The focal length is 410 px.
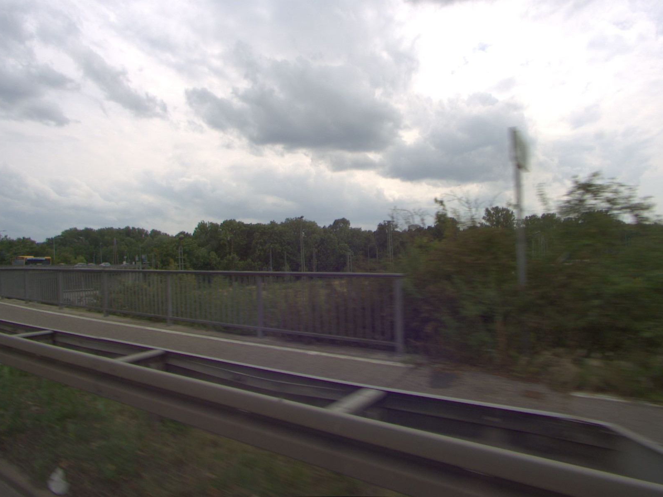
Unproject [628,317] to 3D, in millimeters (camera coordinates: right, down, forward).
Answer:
(3121, 694, 4187)

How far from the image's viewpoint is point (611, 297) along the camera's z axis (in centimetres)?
416

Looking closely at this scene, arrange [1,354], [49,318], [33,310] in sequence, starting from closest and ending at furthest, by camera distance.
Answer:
[1,354] → [49,318] → [33,310]

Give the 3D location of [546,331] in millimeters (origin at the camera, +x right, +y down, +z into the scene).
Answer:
(2207, 819, 4113)

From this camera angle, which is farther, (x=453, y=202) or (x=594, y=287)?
(x=453, y=202)

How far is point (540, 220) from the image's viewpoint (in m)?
5.16

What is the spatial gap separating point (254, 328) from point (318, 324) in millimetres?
1147

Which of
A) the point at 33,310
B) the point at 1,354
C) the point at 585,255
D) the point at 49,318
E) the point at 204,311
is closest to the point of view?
the point at 1,354

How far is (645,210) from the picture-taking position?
500 centimetres

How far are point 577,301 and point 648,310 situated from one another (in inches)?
24.8

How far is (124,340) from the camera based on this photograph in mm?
6784

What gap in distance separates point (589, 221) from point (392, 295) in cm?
264

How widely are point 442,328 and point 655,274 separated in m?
2.33

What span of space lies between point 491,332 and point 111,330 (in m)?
6.61

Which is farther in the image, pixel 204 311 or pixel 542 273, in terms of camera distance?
pixel 204 311

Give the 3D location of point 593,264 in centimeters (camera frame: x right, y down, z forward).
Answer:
(290, 18, 444)

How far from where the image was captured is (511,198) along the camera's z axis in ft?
35.9

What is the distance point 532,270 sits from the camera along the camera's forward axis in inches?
183

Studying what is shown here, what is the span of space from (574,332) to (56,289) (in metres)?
11.5

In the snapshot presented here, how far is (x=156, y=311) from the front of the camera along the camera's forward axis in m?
7.98

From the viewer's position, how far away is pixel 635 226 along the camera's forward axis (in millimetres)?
4775

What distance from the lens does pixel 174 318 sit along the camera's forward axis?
28.5 ft

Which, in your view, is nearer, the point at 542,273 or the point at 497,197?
the point at 542,273
